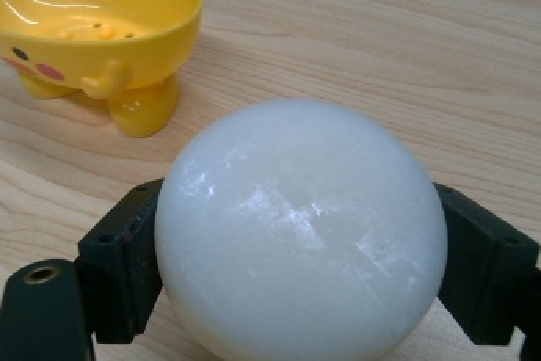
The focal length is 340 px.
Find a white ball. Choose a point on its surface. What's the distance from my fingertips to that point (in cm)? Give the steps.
Where the fingertips would meet: pixel (288, 208), depth ≈ 11.2 cm
White ball: pixel (301, 228), depth ≈ 6.6 cm
Ahead = object depth - fingertip depth = 6.6 - 11.2 = -4.6 cm
Right of the fingertips ≈ -0.1 cm
Down from the fingertips ≈ 0.1 cm
Total distance = √(ahead² + right² + down²) = √((-4.6)² + (-0.1)² + 0.1²) = 4.6 cm
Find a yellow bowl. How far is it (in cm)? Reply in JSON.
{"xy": [104, 47], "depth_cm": 11.7}
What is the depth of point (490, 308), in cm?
7.0
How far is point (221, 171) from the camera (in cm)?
7.2
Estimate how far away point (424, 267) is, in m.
0.07
